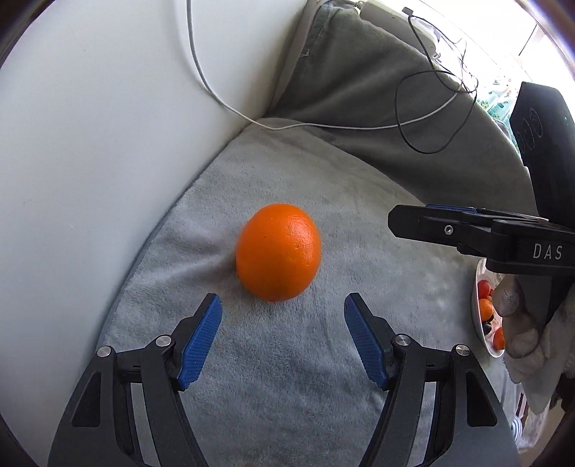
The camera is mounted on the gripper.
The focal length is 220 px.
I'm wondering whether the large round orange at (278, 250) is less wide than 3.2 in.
yes

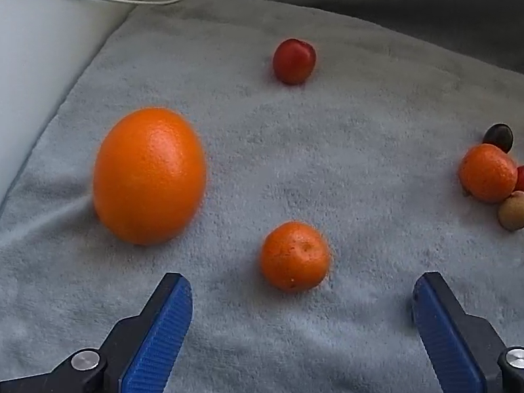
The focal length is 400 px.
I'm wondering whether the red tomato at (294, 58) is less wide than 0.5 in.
no

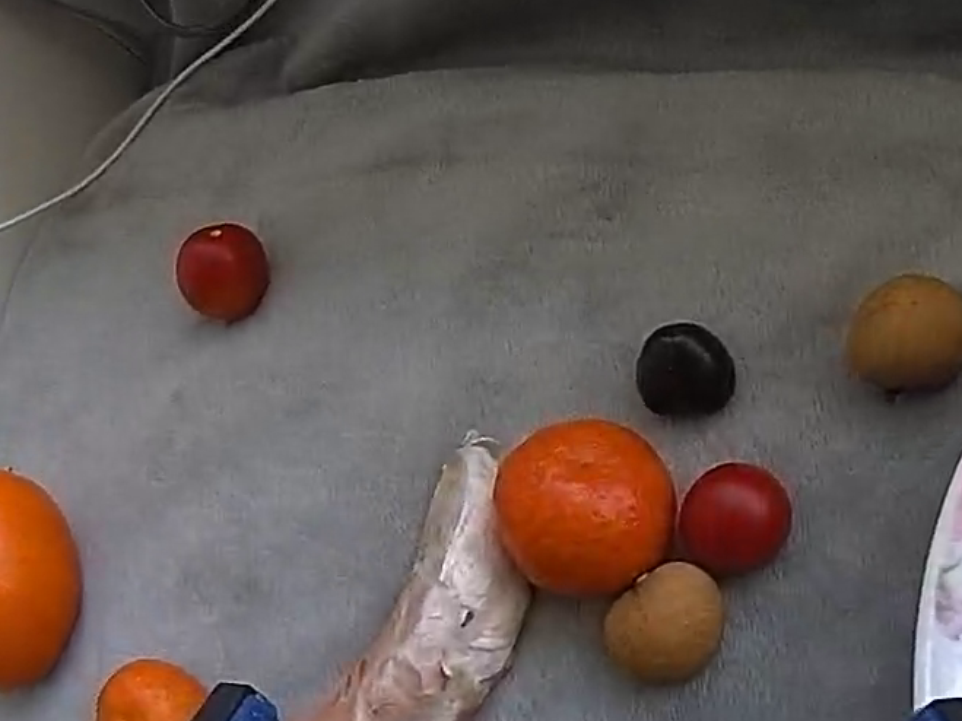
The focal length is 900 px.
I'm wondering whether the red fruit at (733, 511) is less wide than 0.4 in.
no

